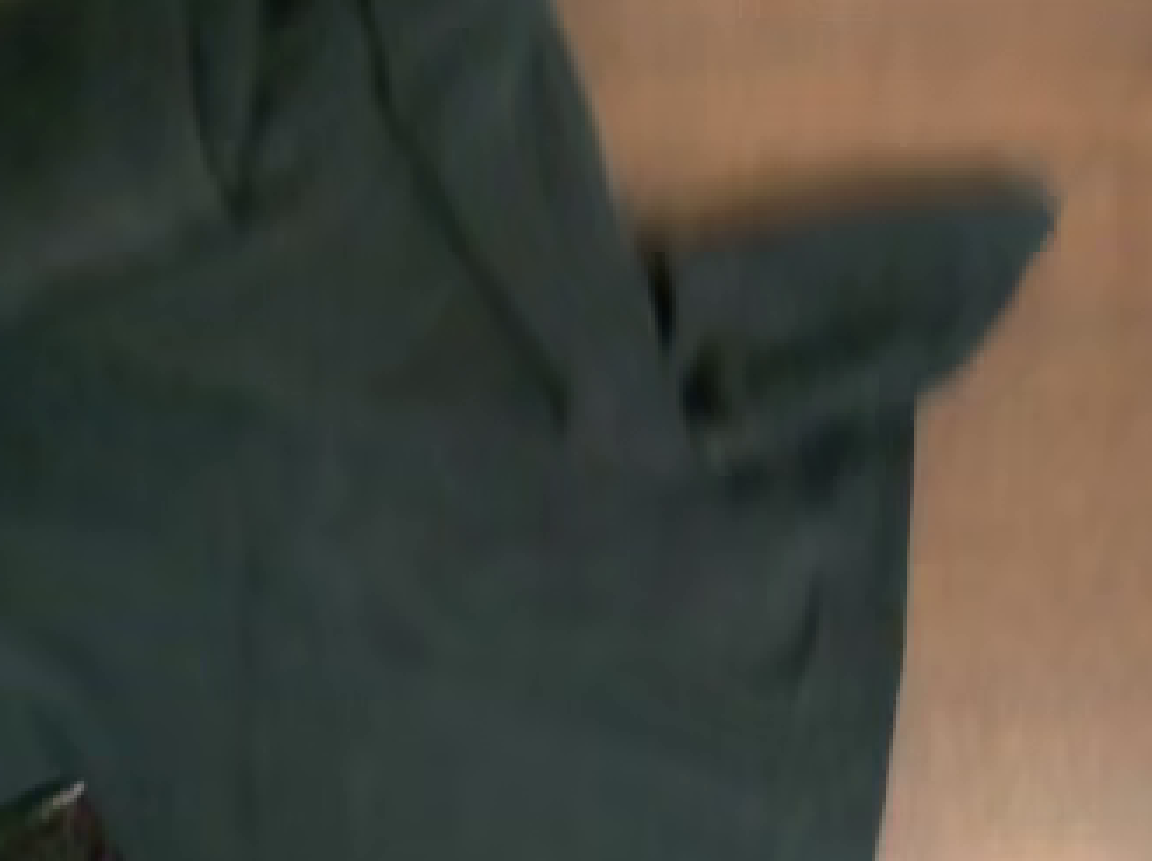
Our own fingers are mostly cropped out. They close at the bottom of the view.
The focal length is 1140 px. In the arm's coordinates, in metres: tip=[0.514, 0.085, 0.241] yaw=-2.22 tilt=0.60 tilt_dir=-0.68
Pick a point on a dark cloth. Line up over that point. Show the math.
Dark cloth: at (152, 439)
Spot straight below the gripper: (625, 692)
Error right in the image ~ -0.145 m
Error up in the image ~ 0.076 m
Image right, in the arm's axes = (cos(yaw), sin(yaw)) = (cos(-2.22), sin(-2.22)) = (-0.605, -0.797)
Image up, in the arm's axes = (-sin(yaw), cos(yaw)) = (0.797, -0.605)
Move = error right * image right + error up * image up = -0.145 * (-0.605, -0.797) + 0.076 * (0.797, -0.605) = (0.148, 0.070) m
New position = tip + move = (0.514, 0.085) + (0.148, 0.070) = (0.662, 0.155) m
Length of the move = sqrt(0.148**2 + 0.070**2) = 0.164 m
Lined up before the move (within 0.02 m)? 0.164 >= 0.02, so no
